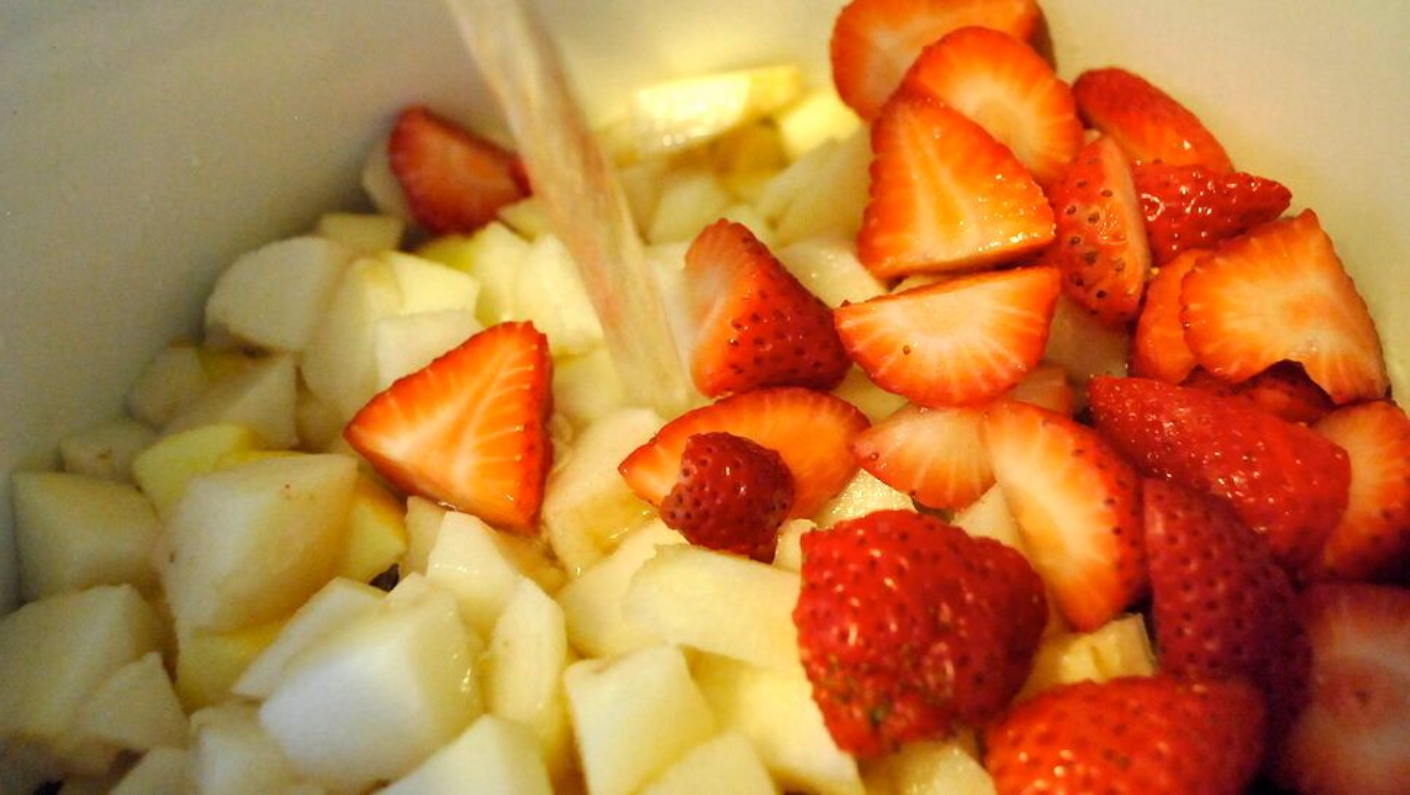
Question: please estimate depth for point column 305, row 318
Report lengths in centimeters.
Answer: Depth: 27.0 centimetres.

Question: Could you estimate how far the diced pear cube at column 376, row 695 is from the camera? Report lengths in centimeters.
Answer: I'd estimate 22.2 centimetres.

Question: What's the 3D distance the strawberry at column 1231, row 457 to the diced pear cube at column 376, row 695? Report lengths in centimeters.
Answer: Approximately 10.6 centimetres.

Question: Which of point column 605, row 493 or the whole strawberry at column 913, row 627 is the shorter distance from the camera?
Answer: The whole strawberry at column 913, row 627 is closest.

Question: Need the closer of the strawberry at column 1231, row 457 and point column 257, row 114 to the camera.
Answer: Should be the strawberry at column 1231, row 457.

